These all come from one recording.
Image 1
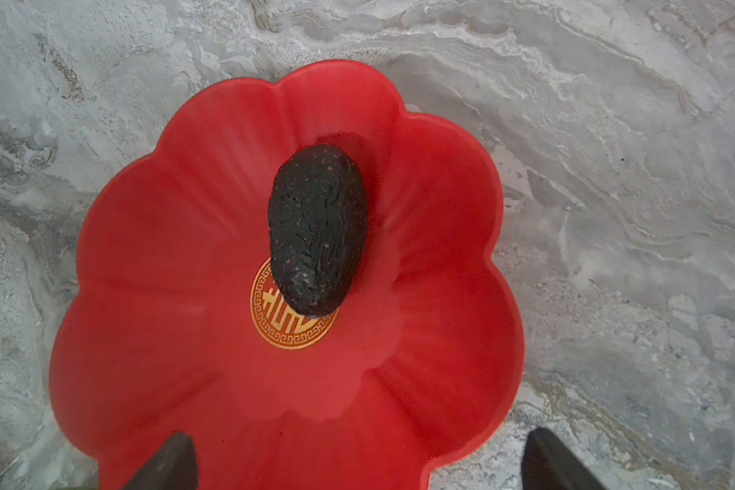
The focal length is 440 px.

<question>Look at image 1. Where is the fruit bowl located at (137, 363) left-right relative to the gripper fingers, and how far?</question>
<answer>left by 12 centimeters</answer>
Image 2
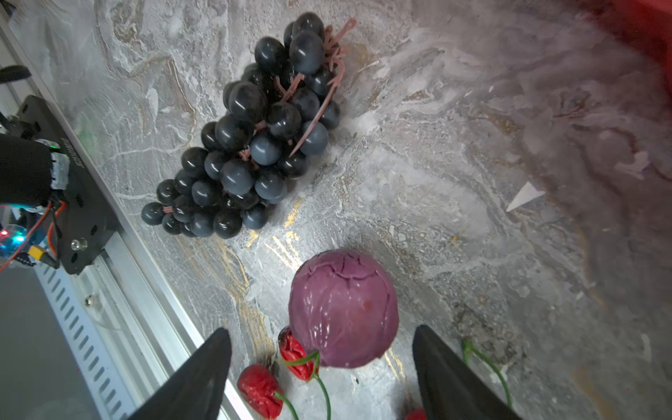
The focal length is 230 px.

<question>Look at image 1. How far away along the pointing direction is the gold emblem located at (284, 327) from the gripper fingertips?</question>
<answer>14 centimeters</answer>
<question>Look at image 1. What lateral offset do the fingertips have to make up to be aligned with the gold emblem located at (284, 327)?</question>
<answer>left by 4 centimeters</answer>
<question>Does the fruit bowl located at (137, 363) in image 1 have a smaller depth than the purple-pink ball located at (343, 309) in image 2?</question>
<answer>no</answer>
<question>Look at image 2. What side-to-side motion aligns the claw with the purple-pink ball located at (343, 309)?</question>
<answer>right by 1 centimeter</answer>
